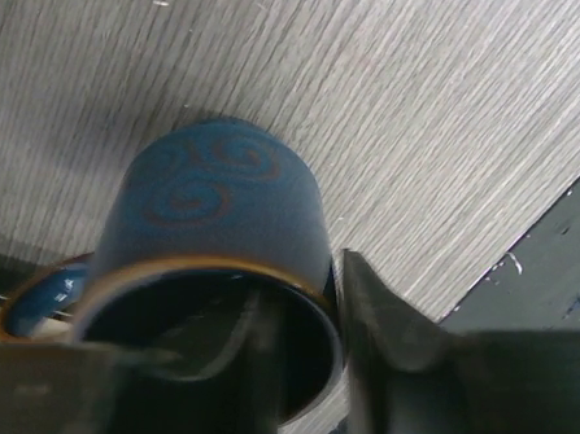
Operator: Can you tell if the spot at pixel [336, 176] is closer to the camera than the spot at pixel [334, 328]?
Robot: Nope
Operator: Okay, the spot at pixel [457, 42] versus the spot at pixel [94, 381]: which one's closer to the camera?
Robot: The spot at pixel [94, 381]
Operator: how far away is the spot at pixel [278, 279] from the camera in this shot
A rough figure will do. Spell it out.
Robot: Four inches
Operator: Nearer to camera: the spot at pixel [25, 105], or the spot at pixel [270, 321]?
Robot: The spot at pixel [270, 321]
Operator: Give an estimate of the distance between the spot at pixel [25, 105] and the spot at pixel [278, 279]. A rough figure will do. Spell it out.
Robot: Four inches
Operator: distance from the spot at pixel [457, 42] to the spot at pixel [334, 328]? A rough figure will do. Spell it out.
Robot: Four inches
